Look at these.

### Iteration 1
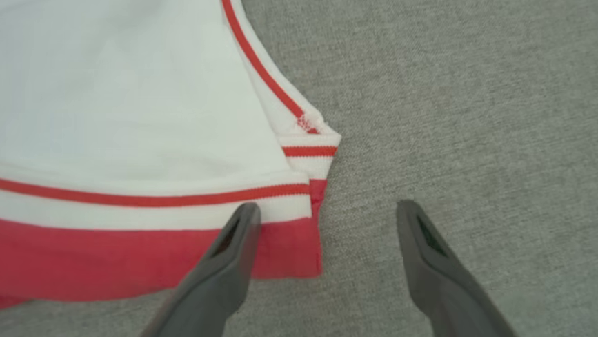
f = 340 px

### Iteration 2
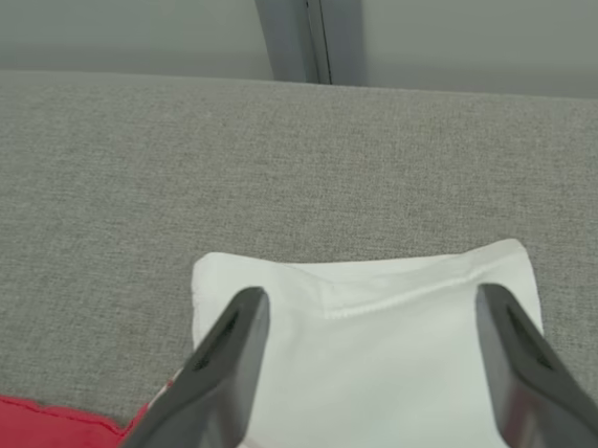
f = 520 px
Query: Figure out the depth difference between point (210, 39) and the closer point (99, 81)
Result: ~302 mm
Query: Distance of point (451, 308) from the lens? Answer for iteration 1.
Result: ~68 mm
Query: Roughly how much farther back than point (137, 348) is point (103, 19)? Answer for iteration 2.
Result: ~398 mm
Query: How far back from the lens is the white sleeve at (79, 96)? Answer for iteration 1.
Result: ~134 mm
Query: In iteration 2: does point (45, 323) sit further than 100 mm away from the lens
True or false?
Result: True
